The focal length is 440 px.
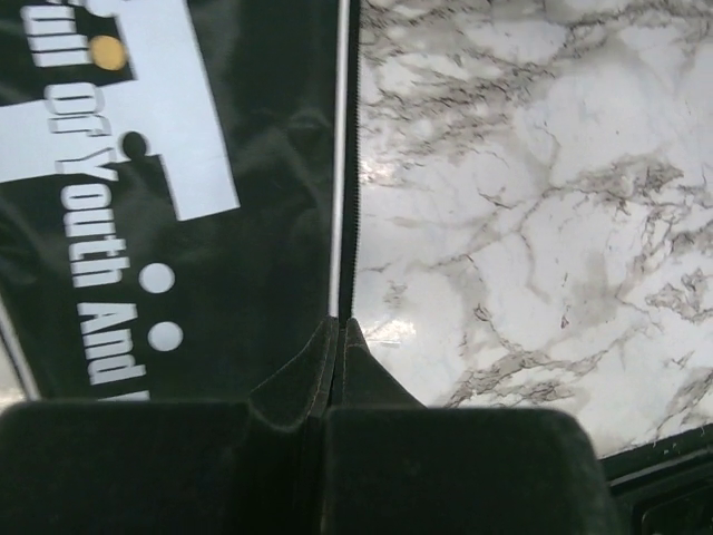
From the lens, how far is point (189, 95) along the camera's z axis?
0.630 ft

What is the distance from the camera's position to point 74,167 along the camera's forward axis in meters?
0.180

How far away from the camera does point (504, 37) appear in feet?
0.858

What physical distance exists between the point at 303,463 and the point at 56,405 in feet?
0.093

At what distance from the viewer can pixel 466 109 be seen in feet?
0.841

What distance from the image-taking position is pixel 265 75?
0.668 feet

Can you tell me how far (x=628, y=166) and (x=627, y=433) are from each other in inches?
7.84

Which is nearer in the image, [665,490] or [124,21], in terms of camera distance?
[124,21]

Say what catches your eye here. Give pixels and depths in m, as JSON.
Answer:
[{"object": "cover", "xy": [223, 167], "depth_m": 0.198}]

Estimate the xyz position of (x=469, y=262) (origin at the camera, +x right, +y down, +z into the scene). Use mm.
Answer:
(67, -6, 266)

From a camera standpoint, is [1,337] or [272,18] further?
[272,18]

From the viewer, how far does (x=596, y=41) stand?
0.287 m

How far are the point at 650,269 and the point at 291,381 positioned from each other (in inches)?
12.94

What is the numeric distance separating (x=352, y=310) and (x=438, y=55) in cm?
15.3

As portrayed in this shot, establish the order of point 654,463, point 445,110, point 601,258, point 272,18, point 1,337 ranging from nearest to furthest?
point 1,337 < point 272,18 < point 445,110 < point 601,258 < point 654,463

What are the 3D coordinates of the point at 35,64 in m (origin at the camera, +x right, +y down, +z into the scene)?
(-0.131, -0.084, 0.174)

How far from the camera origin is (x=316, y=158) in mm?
216

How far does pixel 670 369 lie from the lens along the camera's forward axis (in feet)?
1.117
